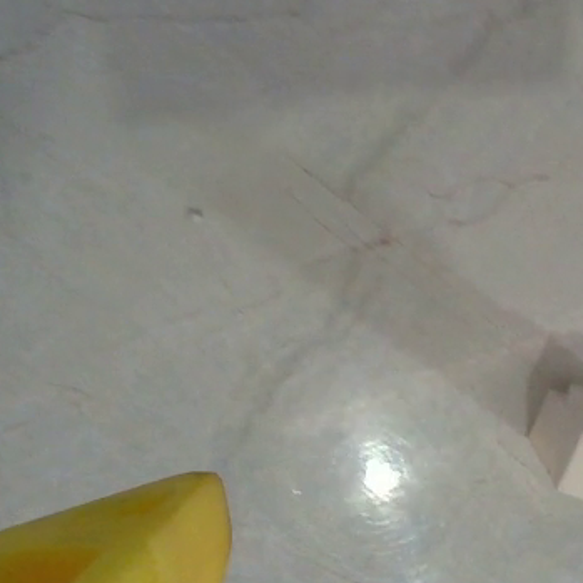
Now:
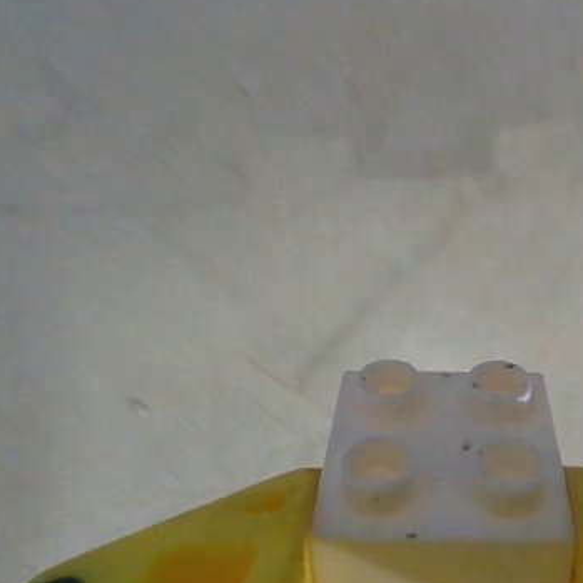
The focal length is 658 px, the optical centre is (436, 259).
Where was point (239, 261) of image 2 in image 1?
[298, 70]
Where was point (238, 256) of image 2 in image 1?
[297, 66]
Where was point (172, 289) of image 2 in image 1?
[235, 97]
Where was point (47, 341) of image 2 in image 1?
[114, 148]
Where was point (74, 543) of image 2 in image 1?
[122, 362]
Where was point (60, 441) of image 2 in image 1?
[118, 252]
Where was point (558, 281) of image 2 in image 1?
[573, 95]
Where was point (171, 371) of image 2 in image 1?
[229, 179]
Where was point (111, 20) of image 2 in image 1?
out of view
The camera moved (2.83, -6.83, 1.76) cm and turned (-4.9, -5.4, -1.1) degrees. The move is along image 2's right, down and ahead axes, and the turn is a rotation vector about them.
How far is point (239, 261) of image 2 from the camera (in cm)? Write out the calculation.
Match in image 1: (298, 70)
Lens distortion: small
Without the rotation = (298, 70) rotated by (4.9, 5.4, 1.1) degrees = (363, 9)
Shift in y = 9 - 261 = -252 px
Pixels from centre = 9 - 259 = -250 px
Depth = (focal length * move down - pixels from centre * move ahead) / shift = (658 * (-6.83) - (-250) * 1.76) / (-252) = (-4494.14 - (-440)) / (-252) = -4054.14 / (-252) = 16.1 cm
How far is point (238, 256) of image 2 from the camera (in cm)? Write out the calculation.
Match in image 1: (297, 66)
Lens distortion: small
Without the rotation = (297, 66) rotated by (4.9, 5.4, 1.1) degrees = (362, 5)
Shift in y = 5 - 256 = -251 px
Pixels from centre = 5 - 259 = -254 px
Depth = (focal length * move down - pixels from centre * move ahead) / shift = (658 * (-6.83) - (-254) * 1.76) / (-251) = (-4494.14 - (-447.04)) / (-251) = -4047.1 / (-251) = 16.1 cm
